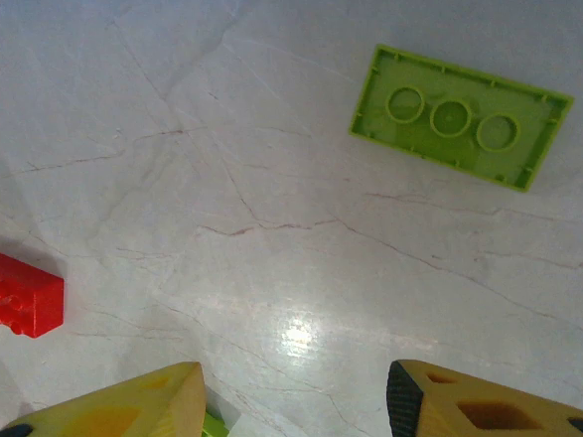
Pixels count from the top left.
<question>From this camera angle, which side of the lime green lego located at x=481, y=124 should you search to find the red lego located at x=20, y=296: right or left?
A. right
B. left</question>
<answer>B</answer>
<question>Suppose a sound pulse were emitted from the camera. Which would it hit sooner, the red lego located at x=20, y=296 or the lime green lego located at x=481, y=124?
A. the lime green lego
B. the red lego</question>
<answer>A</answer>
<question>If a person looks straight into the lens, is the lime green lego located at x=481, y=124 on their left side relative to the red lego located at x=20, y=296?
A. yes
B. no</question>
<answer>A</answer>
